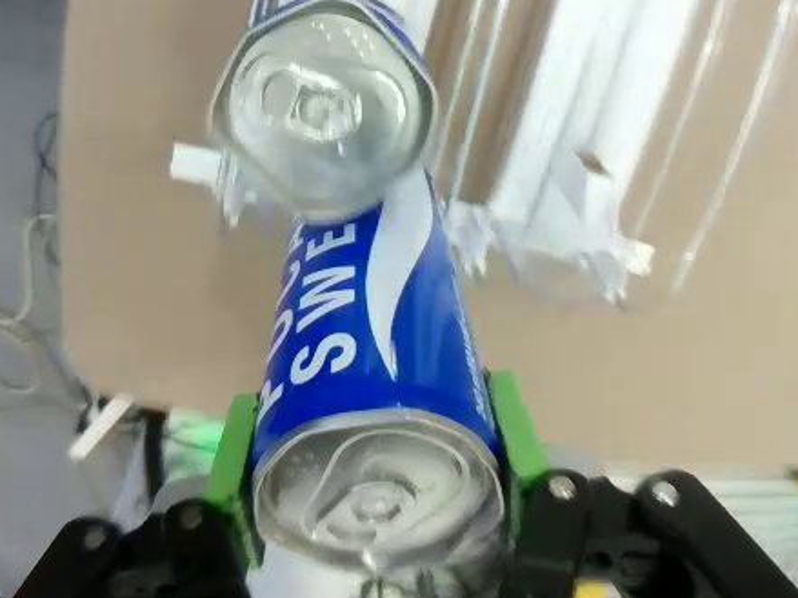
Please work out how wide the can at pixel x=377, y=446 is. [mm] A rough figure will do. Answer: 44 millimeters.
